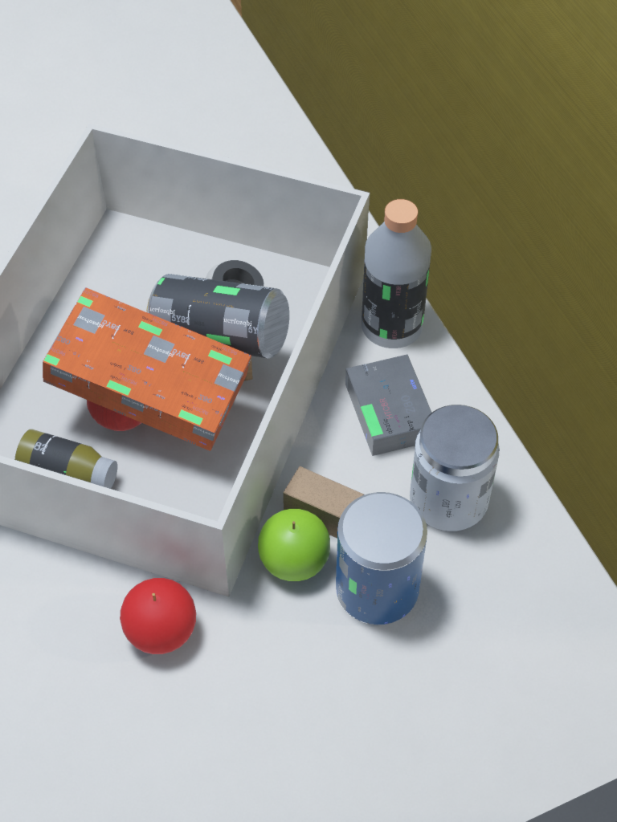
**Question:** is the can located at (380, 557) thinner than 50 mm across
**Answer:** no

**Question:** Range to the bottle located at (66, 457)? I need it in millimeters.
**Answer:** 1209 mm

